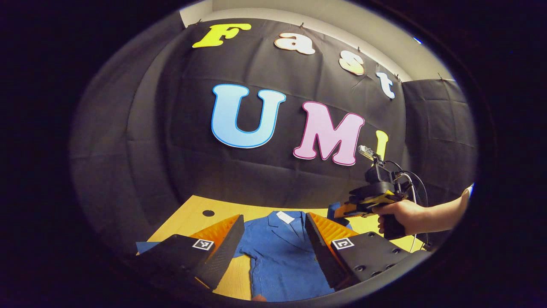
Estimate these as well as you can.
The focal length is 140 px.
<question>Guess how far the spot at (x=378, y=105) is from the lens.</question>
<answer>approximately 621 millimetres</answer>
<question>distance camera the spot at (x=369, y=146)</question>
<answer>approximately 669 millimetres</answer>
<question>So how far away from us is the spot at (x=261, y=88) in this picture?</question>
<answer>approximately 511 millimetres</answer>
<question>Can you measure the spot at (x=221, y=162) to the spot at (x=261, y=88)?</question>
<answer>approximately 405 millimetres</answer>
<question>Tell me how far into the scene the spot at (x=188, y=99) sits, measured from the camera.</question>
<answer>approximately 460 millimetres</answer>
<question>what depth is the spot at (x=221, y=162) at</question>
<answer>approximately 568 millimetres</answer>
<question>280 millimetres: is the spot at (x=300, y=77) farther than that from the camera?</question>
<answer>yep</answer>
